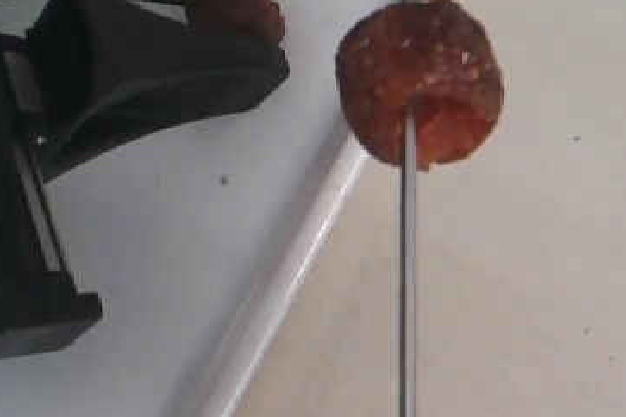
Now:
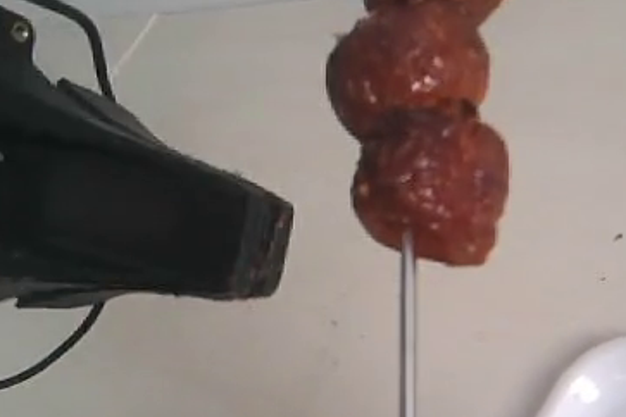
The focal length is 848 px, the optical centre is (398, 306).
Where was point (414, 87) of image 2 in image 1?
moved
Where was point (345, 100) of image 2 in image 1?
moved
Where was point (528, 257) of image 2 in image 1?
out of view
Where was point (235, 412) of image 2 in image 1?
out of view
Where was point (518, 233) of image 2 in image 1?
out of view
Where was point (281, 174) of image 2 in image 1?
out of view
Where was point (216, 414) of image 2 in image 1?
out of view
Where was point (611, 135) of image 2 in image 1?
out of view
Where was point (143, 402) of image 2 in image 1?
out of view
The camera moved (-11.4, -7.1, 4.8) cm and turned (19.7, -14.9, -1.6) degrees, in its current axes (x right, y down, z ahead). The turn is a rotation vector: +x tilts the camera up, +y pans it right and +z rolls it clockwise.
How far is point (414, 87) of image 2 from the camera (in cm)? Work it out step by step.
Match in image 1: it moved, so can't triangulate
Estimated depth ≈ 11.6 cm
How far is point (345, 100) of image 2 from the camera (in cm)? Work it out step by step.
Match in image 1: it moved, so can't triangulate
Estimated depth ≈ 12.1 cm
